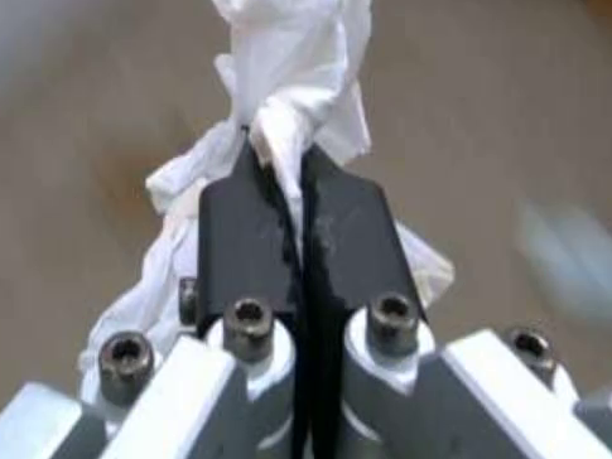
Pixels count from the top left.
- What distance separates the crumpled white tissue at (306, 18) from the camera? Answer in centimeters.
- It's 13.3cm away.
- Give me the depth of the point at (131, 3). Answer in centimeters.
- 78.9cm or so.
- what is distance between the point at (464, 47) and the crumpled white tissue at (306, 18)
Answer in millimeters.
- ~703mm
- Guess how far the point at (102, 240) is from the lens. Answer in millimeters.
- 525mm, roughly.
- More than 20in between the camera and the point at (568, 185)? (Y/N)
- Y
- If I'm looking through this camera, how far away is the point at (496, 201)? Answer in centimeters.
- I'd estimate 61.9cm.
